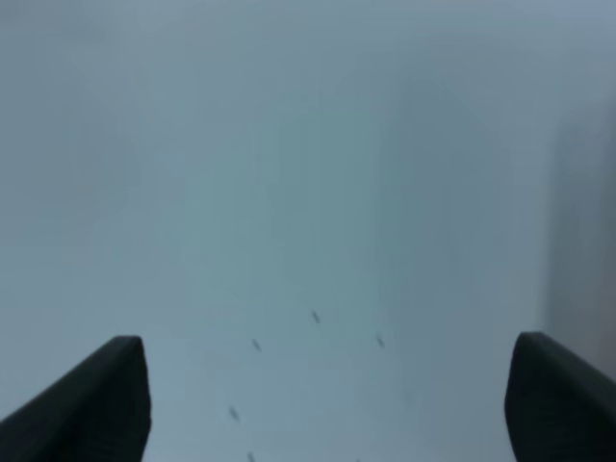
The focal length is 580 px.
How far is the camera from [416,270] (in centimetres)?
29.0

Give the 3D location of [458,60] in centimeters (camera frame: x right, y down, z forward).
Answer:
(6.9, -8.2, 27.7)

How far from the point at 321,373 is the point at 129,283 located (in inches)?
4.08

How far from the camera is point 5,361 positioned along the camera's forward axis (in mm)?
272

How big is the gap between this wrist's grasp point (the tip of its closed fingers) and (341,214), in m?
0.162

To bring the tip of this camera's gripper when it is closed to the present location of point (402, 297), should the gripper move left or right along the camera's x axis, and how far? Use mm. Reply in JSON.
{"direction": "right", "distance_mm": 41}

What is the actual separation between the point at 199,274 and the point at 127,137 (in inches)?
2.79

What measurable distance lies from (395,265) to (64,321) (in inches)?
6.22

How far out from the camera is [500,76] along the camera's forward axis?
0.922 ft

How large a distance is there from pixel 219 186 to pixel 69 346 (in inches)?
4.02

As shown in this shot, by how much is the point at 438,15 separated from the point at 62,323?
0.225 meters

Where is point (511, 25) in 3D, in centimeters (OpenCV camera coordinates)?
(9.3, -9.9, 27.8)

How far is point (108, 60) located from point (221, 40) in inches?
1.98

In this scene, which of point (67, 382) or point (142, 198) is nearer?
point (67, 382)

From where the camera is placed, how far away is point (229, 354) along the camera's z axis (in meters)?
0.285

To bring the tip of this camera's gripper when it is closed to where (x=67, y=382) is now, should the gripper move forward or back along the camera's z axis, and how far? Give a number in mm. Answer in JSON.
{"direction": "back", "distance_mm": 25}

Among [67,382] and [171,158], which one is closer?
[67,382]

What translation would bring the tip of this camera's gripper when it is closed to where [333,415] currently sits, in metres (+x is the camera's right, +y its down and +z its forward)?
(0.007, 0.062, 0.174)

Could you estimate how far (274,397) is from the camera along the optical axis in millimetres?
292

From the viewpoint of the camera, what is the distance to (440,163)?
11.17 inches

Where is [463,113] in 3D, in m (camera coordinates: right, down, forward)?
(0.072, -0.058, 0.281)

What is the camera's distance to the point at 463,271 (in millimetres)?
293

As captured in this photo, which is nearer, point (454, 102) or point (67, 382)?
point (67, 382)

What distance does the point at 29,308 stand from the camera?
26.9 cm

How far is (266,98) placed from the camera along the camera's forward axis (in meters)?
0.270
